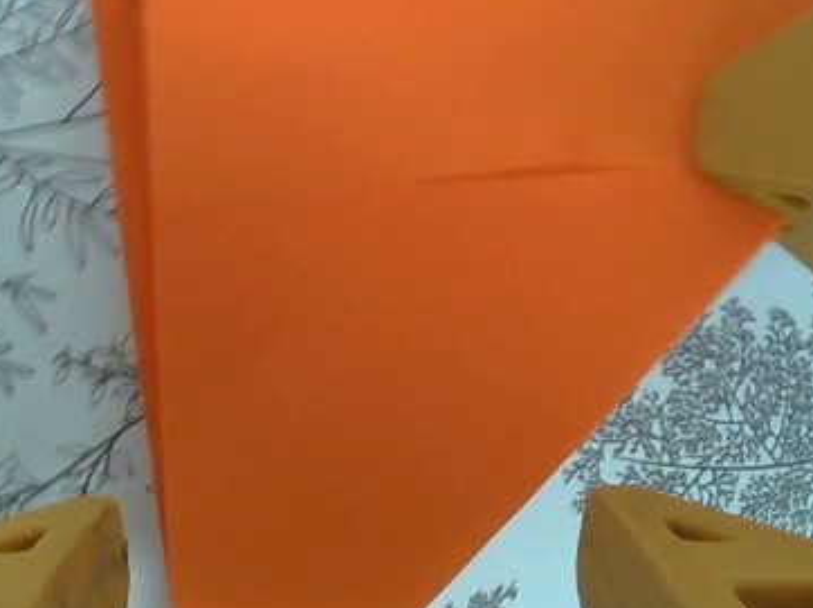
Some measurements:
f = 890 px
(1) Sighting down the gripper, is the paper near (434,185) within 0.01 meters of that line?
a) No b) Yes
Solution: a
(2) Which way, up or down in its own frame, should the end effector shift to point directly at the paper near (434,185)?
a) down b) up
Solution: b
